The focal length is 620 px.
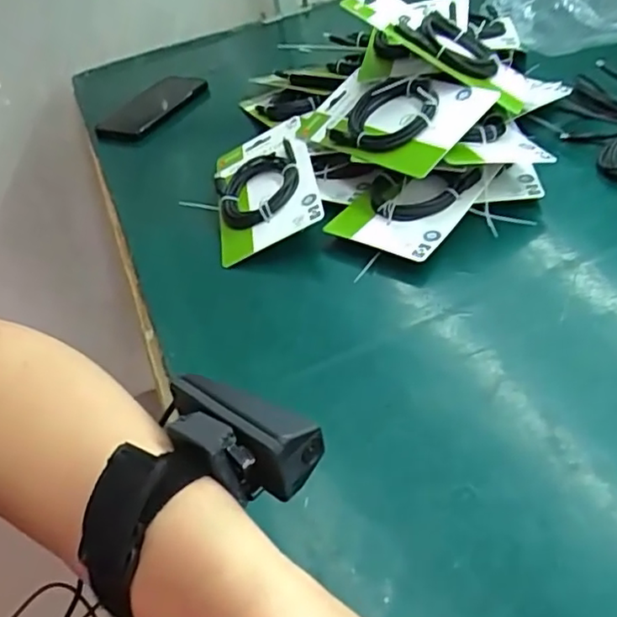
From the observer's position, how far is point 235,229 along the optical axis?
0.562 meters

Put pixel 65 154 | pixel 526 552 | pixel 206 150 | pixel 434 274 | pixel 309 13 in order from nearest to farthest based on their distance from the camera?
pixel 526 552 < pixel 434 274 < pixel 206 150 < pixel 309 13 < pixel 65 154

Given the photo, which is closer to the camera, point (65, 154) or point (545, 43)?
point (545, 43)

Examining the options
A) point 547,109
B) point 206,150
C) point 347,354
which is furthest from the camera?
point 206,150

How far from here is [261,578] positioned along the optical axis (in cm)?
20.2

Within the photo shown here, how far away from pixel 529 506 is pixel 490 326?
13.7 centimetres

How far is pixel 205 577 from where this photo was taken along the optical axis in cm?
20.8

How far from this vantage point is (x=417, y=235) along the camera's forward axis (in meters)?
0.501

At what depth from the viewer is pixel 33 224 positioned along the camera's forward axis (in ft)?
4.142

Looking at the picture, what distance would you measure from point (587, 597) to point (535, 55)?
644mm

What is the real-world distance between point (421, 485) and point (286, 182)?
12.55 inches

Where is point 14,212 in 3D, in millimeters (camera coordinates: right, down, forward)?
(-592, -194, 1242)

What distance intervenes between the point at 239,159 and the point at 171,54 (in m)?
0.408

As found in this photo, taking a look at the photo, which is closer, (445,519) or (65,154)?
(445,519)

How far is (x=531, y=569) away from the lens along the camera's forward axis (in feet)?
1.005

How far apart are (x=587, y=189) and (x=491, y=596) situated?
0.400 m

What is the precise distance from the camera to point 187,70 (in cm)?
89.7

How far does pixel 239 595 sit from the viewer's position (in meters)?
0.199

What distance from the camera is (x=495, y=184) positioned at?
54.1 cm

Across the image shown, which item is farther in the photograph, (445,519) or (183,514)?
(445,519)

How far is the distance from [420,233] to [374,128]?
0.111 metres

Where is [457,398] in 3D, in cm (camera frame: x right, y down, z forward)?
(9.3, 5.6, 38.4)

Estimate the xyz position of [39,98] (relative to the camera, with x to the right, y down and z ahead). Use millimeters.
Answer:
(-533, -415, 1220)
